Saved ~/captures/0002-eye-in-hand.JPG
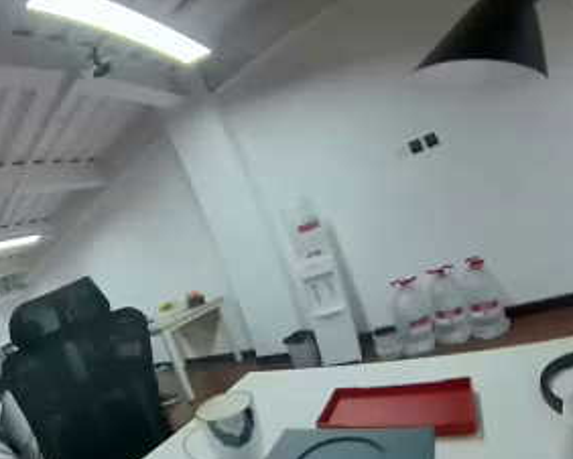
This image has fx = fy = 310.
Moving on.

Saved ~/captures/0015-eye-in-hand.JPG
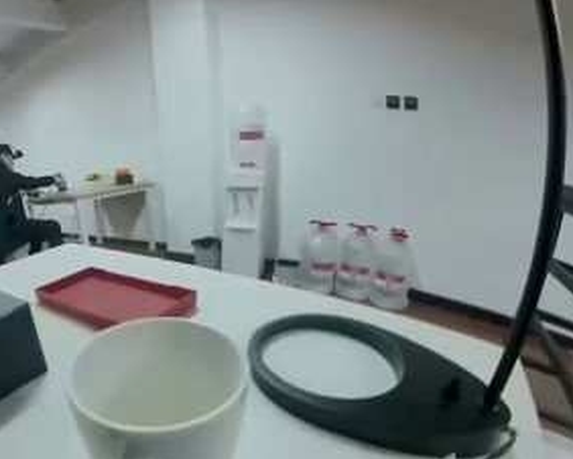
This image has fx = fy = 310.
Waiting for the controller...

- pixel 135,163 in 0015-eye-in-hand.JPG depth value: 10.1 ft.
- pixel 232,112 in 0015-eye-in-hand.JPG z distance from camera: 7.6 ft.
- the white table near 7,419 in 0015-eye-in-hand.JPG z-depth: 0.4 ft.
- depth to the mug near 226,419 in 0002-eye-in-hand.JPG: 1.0 ft.
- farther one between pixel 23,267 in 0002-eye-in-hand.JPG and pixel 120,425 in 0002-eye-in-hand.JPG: Pixel 23,267 in 0002-eye-in-hand.JPG.
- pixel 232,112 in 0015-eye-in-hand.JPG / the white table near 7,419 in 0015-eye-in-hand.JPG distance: 7.9 ft.
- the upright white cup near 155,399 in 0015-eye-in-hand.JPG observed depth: 0.4 ft.
